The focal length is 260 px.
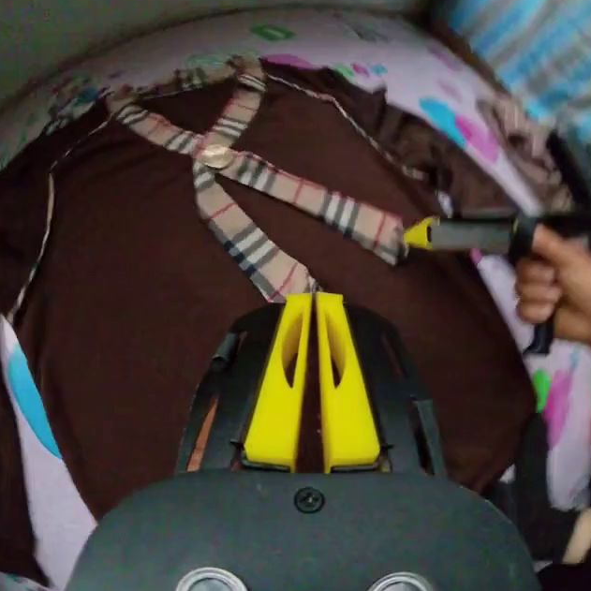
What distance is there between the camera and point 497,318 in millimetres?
266

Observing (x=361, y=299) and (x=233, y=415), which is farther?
(x=361, y=299)

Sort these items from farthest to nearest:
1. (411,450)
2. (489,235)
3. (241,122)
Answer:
1. (241,122)
2. (489,235)
3. (411,450)

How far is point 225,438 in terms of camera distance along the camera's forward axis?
6.4cm

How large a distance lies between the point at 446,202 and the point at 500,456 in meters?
0.327

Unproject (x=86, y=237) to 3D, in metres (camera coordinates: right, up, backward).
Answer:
(-0.207, 0.058, -0.209)

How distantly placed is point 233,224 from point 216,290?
0.214ft

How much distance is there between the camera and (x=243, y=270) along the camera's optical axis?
23.1 centimetres

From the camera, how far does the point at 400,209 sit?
280 mm

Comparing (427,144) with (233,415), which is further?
(427,144)

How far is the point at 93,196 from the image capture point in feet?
0.722

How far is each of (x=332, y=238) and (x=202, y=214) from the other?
0.128m

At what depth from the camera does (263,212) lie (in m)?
0.249

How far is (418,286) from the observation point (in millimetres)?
258

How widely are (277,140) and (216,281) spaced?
182 millimetres

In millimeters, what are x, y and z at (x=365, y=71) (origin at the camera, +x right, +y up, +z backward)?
(120, 391, -351)

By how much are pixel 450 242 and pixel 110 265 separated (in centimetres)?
30.2

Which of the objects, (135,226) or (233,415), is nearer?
(233,415)

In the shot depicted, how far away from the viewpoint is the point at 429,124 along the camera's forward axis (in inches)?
12.45

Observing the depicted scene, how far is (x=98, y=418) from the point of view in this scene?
174mm

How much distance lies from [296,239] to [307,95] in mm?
237

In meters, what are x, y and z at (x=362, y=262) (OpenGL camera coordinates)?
(0.067, 0.033, -0.254)

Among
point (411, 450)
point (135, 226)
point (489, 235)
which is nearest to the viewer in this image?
point (411, 450)
